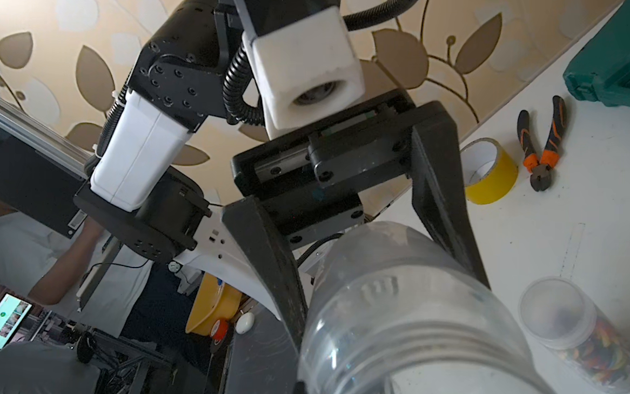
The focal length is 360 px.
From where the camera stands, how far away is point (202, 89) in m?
0.26

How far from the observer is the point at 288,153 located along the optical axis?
200 mm

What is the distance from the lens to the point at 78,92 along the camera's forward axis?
72.0 centimetres

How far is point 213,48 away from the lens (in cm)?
26.2

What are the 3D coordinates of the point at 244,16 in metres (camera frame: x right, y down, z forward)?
(-0.023, -0.056, 0.119)

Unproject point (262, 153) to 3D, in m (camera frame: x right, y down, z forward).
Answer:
(-0.030, -0.023, 0.205)

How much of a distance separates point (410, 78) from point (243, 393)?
2.382ft

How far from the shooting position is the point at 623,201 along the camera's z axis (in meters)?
0.42

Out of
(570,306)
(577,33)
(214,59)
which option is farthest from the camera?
(577,33)

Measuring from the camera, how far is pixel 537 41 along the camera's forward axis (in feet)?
2.19

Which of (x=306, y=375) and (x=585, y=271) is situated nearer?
(x=306, y=375)

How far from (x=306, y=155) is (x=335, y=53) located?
0.09 meters

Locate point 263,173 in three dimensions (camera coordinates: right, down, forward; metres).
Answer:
(-0.029, -0.013, 0.204)

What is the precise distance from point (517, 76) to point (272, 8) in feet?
2.38

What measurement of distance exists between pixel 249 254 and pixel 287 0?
0.365 ft

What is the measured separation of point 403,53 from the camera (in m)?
0.68

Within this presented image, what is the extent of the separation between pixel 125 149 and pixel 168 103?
0.260 feet

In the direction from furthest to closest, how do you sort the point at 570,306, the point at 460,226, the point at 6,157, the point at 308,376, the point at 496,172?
the point at 6,157
the point at 496,172
the point at 570,306
the point at 460,226
the point at 308,376

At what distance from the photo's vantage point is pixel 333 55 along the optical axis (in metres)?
0.11

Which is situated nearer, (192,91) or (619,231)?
(192,91)

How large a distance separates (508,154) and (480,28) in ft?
0.80

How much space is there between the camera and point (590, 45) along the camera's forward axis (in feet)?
1.64

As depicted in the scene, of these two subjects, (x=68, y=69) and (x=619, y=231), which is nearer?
(x=619, y=231)
